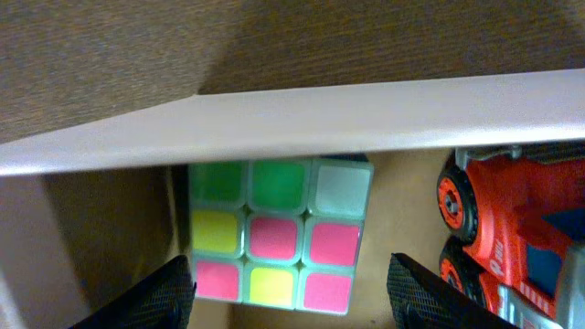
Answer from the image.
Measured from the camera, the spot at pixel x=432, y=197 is 148 mm away.
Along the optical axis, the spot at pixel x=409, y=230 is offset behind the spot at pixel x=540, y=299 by 65 mm.
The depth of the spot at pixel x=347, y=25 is 128 mm.
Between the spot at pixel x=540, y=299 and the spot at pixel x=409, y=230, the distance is 67 mm.
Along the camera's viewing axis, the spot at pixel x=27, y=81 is 145 mm out.
